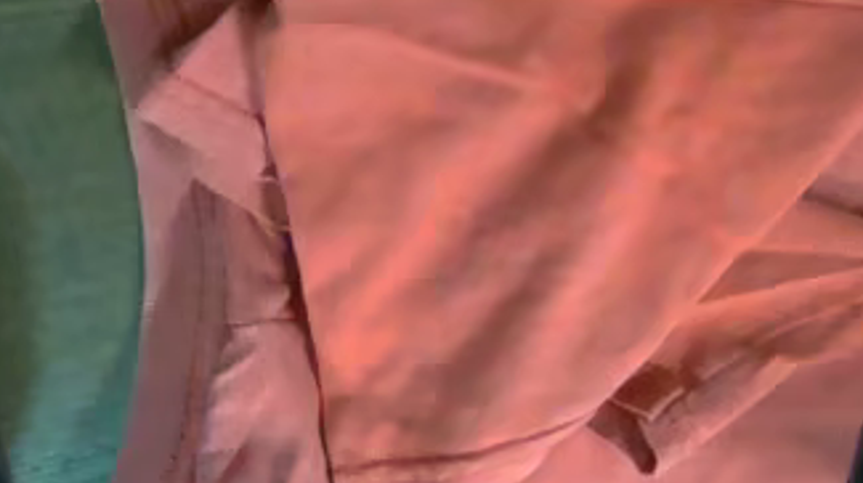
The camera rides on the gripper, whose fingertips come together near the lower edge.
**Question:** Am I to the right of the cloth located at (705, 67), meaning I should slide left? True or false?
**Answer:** false

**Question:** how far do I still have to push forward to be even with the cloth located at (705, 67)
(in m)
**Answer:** Along where the gripper points, the separation between its tips and the cloth located at (705, 67) is 0.155 meters.

